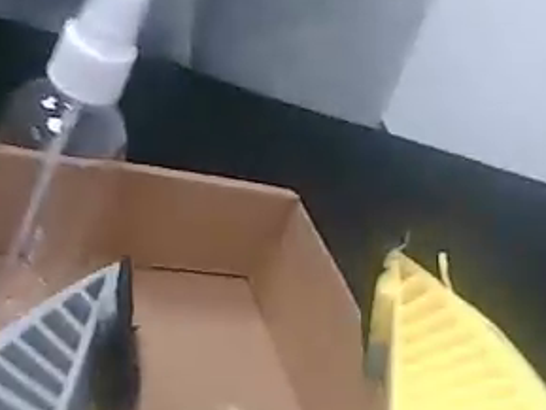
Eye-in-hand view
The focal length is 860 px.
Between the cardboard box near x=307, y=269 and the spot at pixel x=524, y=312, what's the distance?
17.1 centimeters.
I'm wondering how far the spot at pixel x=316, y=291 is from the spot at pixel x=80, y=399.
26.1 centimeters.
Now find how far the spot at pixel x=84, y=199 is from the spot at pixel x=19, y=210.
2.5 centimeters.
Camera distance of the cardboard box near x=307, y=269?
36.7 centimeters.
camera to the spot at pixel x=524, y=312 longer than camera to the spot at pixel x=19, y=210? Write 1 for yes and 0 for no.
1
